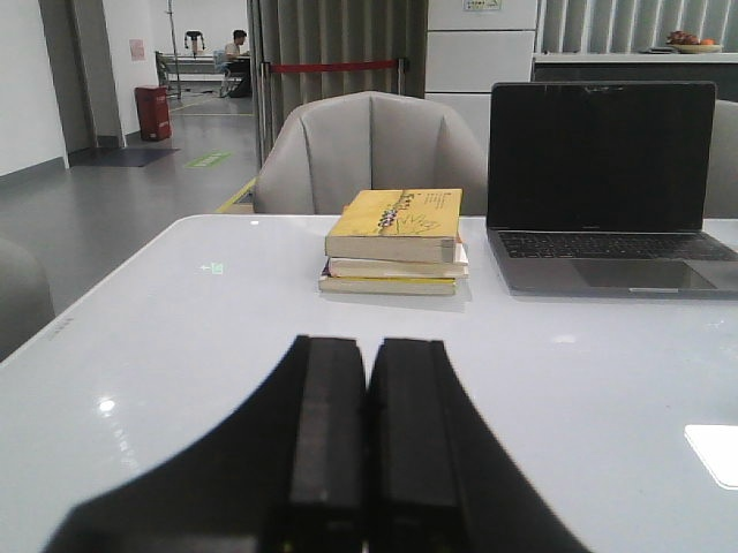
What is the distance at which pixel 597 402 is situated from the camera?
440 millimetres

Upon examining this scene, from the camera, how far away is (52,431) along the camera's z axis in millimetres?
412

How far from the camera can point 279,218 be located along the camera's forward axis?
0.90m

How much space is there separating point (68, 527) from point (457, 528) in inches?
1.71

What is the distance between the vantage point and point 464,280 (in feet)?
2.19

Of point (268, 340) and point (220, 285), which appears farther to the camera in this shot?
point (220, 285)

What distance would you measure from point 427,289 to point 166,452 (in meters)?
0.32

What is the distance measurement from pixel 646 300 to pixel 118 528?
0.64 m

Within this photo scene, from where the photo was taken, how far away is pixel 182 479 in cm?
7.1

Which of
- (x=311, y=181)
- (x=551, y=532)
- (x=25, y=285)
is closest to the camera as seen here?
(x=551, y=532)

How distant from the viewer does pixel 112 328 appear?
0.56 meters

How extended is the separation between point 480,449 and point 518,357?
1.450 feet

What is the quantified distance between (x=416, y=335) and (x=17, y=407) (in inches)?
13.10

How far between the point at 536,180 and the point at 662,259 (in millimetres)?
196

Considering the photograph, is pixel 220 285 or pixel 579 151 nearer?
pixel 220 285

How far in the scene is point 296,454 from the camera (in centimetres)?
8.0

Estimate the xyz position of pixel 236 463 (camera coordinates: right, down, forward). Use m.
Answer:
(-0.018, 0.028, 0.076)

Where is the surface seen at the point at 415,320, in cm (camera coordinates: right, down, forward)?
(4.6, 7.1, 57.1)

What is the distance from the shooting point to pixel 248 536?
6.4 cm

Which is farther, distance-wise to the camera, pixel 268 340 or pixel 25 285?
pixel 25 285

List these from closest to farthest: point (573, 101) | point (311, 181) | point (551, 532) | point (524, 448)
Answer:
point (551, 532)
point (524, 448)
point (573, 101)
point (311, 181)

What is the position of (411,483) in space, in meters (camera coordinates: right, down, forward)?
(0.005, 0.030, 0.074)

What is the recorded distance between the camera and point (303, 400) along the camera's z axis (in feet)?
0.30
